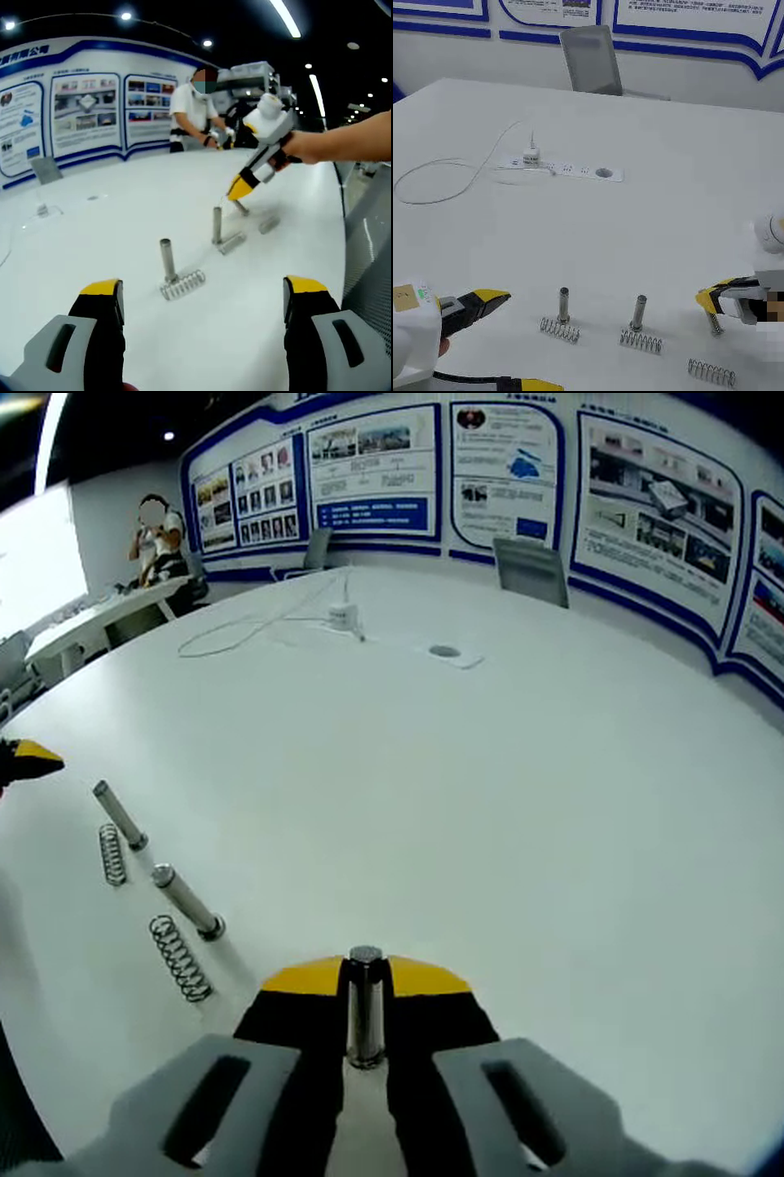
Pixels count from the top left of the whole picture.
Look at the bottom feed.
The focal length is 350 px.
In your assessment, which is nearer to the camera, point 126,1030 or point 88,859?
point 126,1030

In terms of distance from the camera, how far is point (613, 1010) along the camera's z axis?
12.6cm

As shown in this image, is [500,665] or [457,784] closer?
[457,784]

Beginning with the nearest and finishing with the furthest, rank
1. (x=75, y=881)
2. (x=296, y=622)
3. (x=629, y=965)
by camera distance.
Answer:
(x=629, y=965) → (x=75, y=881) → (x=296, y=622)

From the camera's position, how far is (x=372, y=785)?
24.3 centimetres

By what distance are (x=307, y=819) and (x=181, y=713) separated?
0.736 feet

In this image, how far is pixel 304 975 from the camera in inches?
3.34

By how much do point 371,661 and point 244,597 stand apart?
594mm

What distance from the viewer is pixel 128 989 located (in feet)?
0.40

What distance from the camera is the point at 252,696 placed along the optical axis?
339 millimetres

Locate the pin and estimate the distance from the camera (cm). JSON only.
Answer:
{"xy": [364, 1006], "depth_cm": 10.7}

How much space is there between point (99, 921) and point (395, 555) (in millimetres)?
2589

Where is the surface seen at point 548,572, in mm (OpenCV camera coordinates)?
(668, -893, 1138)

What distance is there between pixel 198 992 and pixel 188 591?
2.46m

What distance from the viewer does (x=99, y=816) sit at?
0.692 feet

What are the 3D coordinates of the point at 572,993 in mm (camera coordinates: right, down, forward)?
(96, 106, 137)

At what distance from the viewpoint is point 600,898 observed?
177 millimetres

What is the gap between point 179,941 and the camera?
0.15 meters
